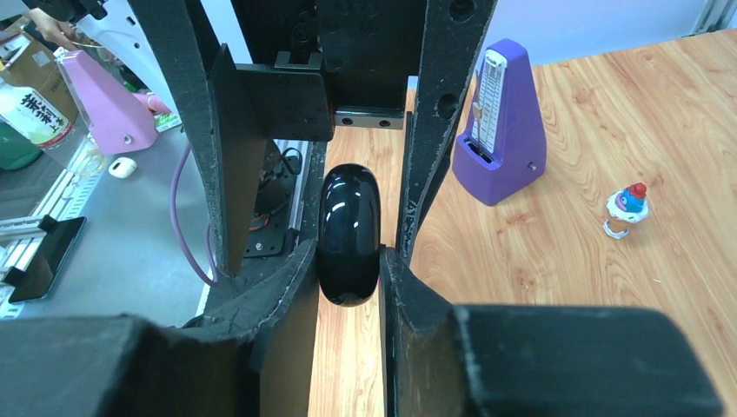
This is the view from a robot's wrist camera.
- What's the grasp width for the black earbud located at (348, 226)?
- 2.1 centimeters
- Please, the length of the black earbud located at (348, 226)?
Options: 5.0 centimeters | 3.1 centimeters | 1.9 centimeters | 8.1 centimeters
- 5.0 centimeters
